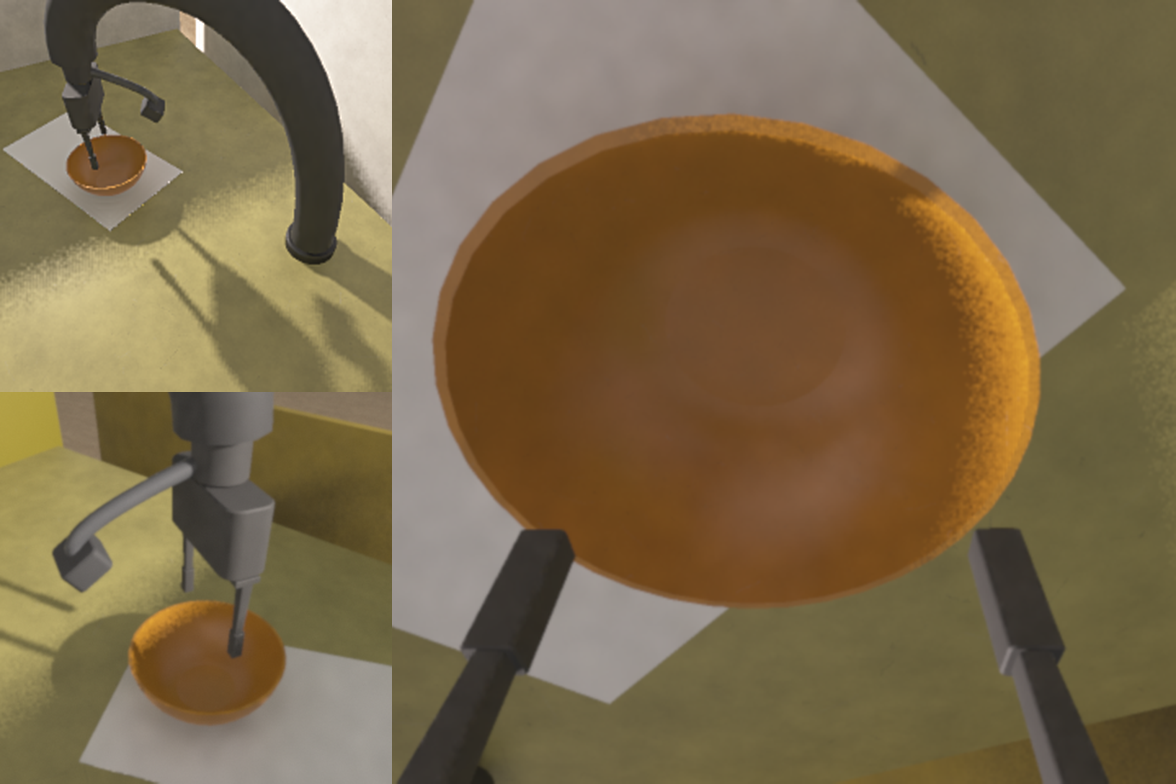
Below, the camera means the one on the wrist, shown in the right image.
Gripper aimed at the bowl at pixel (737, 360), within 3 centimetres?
Yes.
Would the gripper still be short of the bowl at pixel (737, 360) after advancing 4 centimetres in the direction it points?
Yes.
